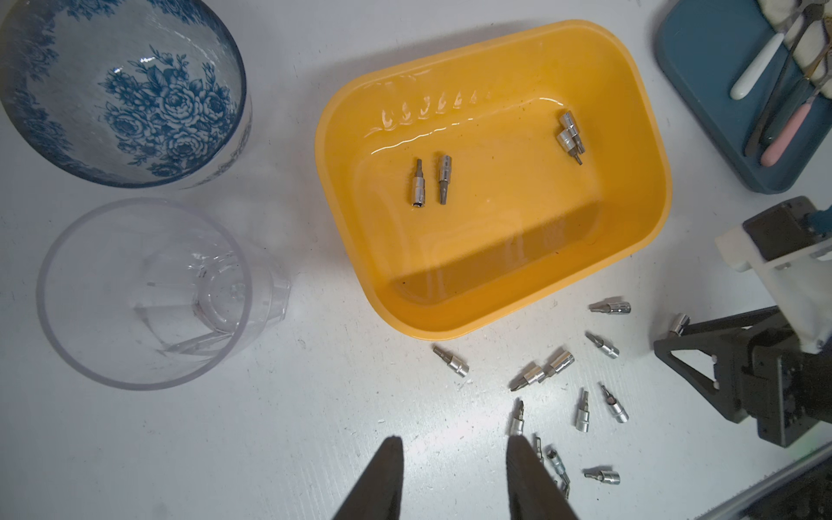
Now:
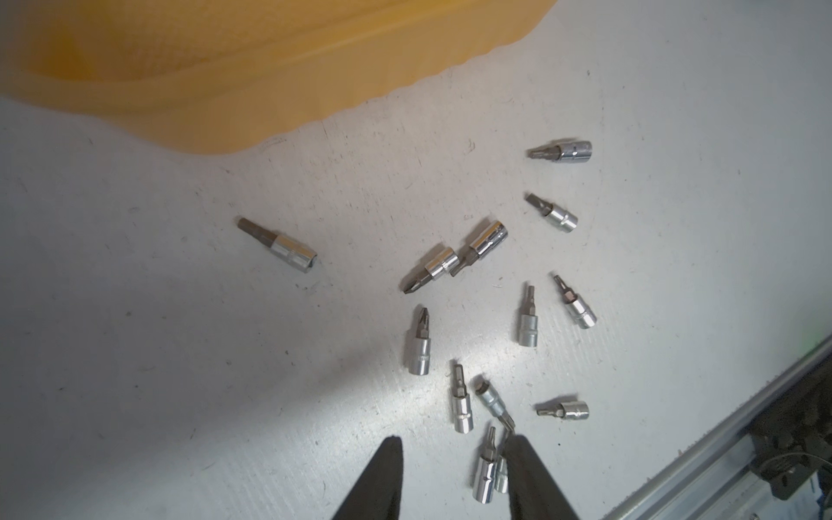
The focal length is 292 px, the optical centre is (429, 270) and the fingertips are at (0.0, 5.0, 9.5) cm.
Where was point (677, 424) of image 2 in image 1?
[686, 498]
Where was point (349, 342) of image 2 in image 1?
[477, 416]
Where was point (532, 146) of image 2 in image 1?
[592, 302]
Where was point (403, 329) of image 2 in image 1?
[507, 411]
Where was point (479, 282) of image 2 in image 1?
[553, 386]
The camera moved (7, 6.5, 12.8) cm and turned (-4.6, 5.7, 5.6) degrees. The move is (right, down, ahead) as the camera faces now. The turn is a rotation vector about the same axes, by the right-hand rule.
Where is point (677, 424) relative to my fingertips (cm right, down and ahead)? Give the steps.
In image 1: (686, 498)
Lens distortion: small
Without the rotation = (686, 498) rotated by (4.6, -5.7, -5.6) degrees = (644, 426)
Parallax in x = 644 − 677 = -33 px
Pixels from centre = 644 − 429 = 215 px
Depth = (focal length × move right − pixels from centre × move ahead) ÷ parallax = (292 × 7 − 215 × 12.8) ÷ (-33) = (2044 − 2752) ÷ (-33) = -708 ÷ (-33) = 21.5 cm
Right of the camera ≈ 18.2 cm
Down from the camera ≈ 10.7 cm
From the fingertips = (right, down, depth) − fingertips = (18.2, 10.7, 21.5) − (0.0, 5.0, 9.5) = (18.2, 5.7, 12.0) cm
If I closed now, would that point be between the fingertips? no
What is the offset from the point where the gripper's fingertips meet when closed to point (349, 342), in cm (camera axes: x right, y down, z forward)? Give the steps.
In image 1: (477, 416)
Lens distortion: small
Without the rotation = (477, 416) rotated by (4.6, -5.7, -5.6) degrees = (459, 382)
Parallax in x = 459 − 349 = 110 px
Pixels from centre = 459 − 429 = 30 px
Depth = (focal length × move right − pixels from centre × move ahead) ÷ parallax = (292 × 7 − 30 × 12.8) ÷ 110 = (2044 − 384) ÷ 110 = 1660 ÷ 110 = 15.1 cm
Right of the camera ≈ -4.2 cm
Down from the camera ≈ 3.5 cm
From the fingertips = (right, down, depth) − fingertips = (-4.2, 3.5, 15.1) − (0.0, 5.0, 9.5) = (-4.2, -1.5, 5.6) cm
If I closed now, would that point be between the fingertips? no
